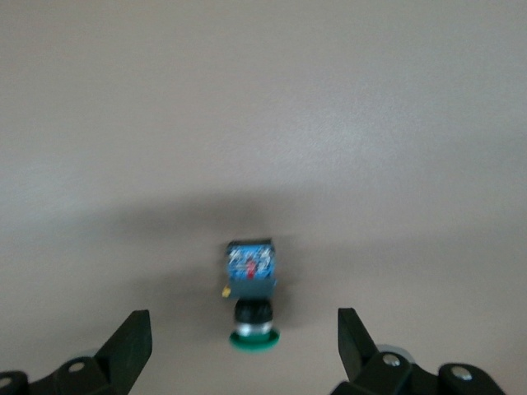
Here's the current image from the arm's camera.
1. What's the range from the camera to the button @ (250,297)?
Roughly 9.2 inches
